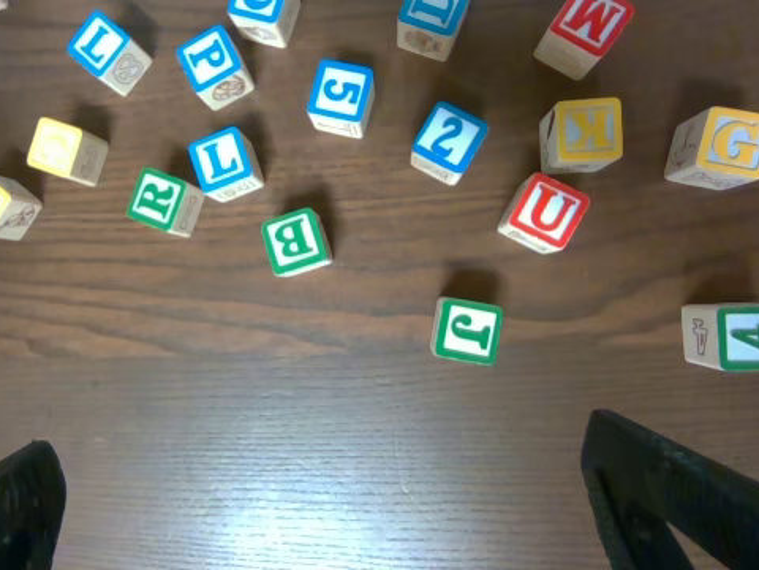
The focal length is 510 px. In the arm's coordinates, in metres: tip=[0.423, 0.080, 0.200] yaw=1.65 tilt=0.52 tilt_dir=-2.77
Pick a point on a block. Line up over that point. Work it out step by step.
Block: at (737, 334)
Where the gripper would land: (363, 365)
Gap right in the picture ≈ 0.178 m
Gap up in the picture ≈ 0.022 m
Picture right, in the arm's axes = (cos(yaw), sin(yaw)) = (cos(1.65), sin(1.65)) = (-0.079, 0.997)
Picture up, in the arm's axes = (-sin(yaw), cos(yaw)) = (-0.997, -0.079)
Move = gap right × picture right + gap up × picture up = 0.178 × (-0.079, 0.997) + 0.022 × (-0.997, -0.079) = (-0.036, 0.176) m
Target = tip + move = (0.423, 0.080) + (-0.036, 0.176) = (0.387, 0.256) m
Length of the move = √((-0.036)² + 0.176²) = 0.180 m
Already lined up (within 0.02 m)? 0.180 ≥ 0.02, so no
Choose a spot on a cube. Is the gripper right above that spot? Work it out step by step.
Cube: at (723, 143)
Where the gripper would land: (363, 365)
Gap right in the picture ≈ 0.172 m
Gap up in the picture ≈ 0.113 m
Picture right, in the arm's axes = (cos(yaw), sin(yaw)) = (cos(1.65), sin(1.65)) = (-0.079, 0.997)
Picture up, in the arm's axes = (-sin(yaw), cos(yaw)) = (-0.997, -0.079)
Move = gap right × picture right + gap up × picture up = 0.172 × (-0.079, 0.997) + 0.113 × (-0.997, -0.079) = (-0.126, 0.163) m
Target = tip + move = (0.423, 0.080) + (-0.126, 0.163) = (0.297, 0.243) m
Length of the move = √((-0.126)² + 0.163²) = 0.206 m
Lined up (within 0.02 m)? 0.206 ≥ 0.02, so no
